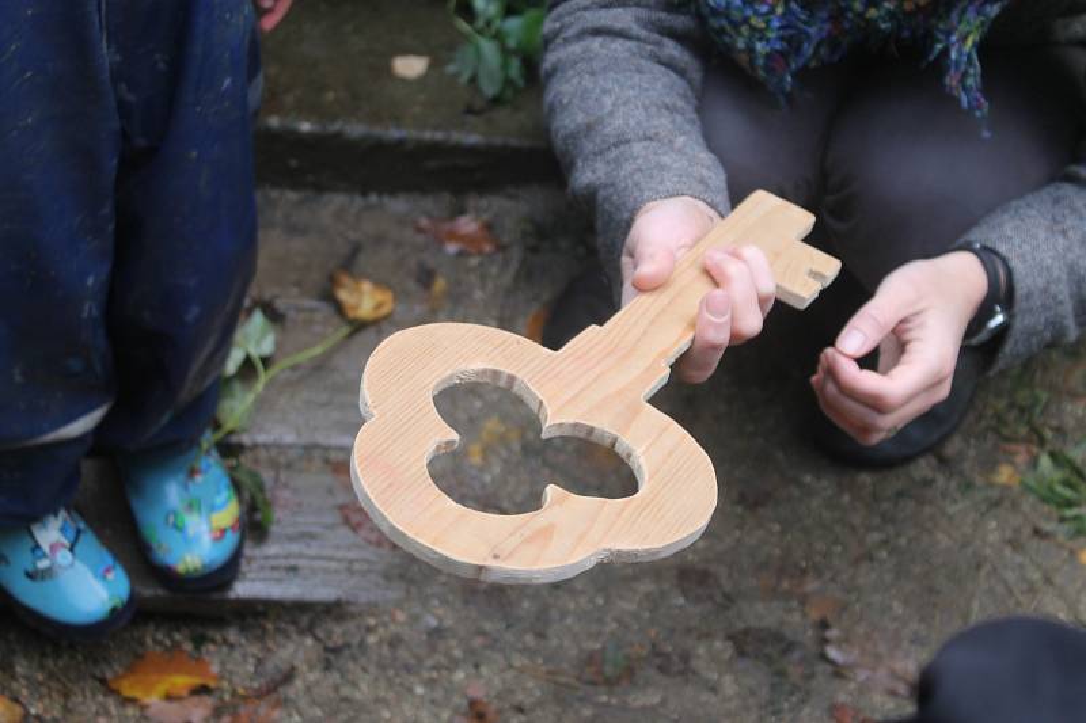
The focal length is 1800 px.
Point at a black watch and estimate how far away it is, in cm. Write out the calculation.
Position in the image: (993, 297)
Edges: (988, 341), (993, 250)
Span in the image = sqrt((993 - 988)^2 + (341 - 250)^2) = 91 px
Real span ≈ 7.1 cm
Distance = focal length * real span / span in the image = 1800 * 7.1 / 91 = 140.4 cm
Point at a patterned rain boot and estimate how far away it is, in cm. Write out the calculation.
Position in the image: (186, 517)
Edges: (158, 452), (216, 588)
Span in the image = sqrt((216 - 158)^2 + (588 - 452)^2) = 148 px
Real span ≈ 12.3 cm
Distance = focal length * real span / span in the image = 1800 * 12.3 / 148 = 149.6 cm
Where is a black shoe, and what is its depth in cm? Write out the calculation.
Position in the image: (910, 432)
Edges: (830, 456), (986, 366)
Span in the image = sqrt((986 - 830)^2 + (456 - 366)^2) = 180 px
Real span ≈ 16.6 cm
Distance = focal length * real span / span in the image = 1800 * 16.6 / 180 = 166.0 cm
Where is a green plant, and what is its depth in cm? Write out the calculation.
Position in the image: (247, 395)
Edges: (250, 517), (266, 316)
Span in the image = sqrt((266 - 250)^2 + (517 - 316)^2) = 202 px
Real span ≈ 18.4 cm
Distance = focal length * real span / span in the image = 1800 * 18.4 / 202 = 164.0 cm
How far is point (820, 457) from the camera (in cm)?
168.6
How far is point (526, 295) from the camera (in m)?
1.795
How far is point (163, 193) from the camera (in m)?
1.309
